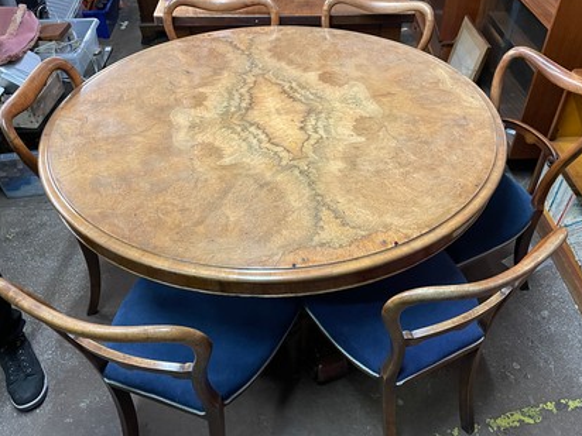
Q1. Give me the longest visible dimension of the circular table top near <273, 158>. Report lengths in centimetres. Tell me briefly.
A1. Around 122 centimeters long.

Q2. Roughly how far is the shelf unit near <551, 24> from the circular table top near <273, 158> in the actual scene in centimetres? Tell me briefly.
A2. Looks like 131 centimeters.

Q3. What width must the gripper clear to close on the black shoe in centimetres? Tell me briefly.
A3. 12 centimeters wide.

